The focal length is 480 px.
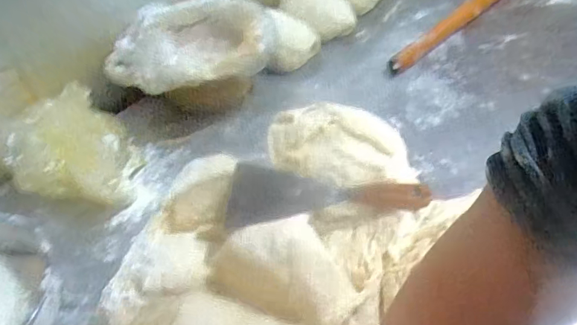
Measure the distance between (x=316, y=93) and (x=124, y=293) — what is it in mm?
431

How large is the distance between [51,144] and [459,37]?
2.159 ft

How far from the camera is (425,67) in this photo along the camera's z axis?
2.586ft

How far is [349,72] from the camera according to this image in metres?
0.80

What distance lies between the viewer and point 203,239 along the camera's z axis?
0.53 meters

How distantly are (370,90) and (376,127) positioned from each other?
133 mm

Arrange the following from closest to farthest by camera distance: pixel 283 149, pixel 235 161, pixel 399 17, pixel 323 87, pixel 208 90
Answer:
pixel 235 161, pixel 283 149, pixel 208 90, pixel 323 87, pixel 399 17

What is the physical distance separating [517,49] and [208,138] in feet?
1.72

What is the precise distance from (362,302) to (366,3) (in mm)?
634

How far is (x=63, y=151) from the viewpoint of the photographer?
604mm

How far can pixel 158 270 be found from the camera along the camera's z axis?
1.550 ft

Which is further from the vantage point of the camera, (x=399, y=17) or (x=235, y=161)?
(x=399, y=17)

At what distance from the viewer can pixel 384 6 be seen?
0.91 metres

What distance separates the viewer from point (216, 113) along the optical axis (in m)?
0.74

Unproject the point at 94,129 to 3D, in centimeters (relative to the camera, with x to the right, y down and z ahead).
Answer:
(-25.8, -4.4, 63.5)

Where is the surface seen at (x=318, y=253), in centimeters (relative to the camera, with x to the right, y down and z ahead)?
(3.0, 8.8, 46.4)

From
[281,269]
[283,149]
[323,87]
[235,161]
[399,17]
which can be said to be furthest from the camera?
[399,17]

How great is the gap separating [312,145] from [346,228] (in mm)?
123

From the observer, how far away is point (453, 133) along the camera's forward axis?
0.68m

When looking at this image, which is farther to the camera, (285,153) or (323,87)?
(323,87)

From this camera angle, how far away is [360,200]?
51.1cm

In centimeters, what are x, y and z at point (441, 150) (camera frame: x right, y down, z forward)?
(21.0, -1.7, 65.3)

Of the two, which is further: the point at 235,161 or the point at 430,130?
the point at 430,130
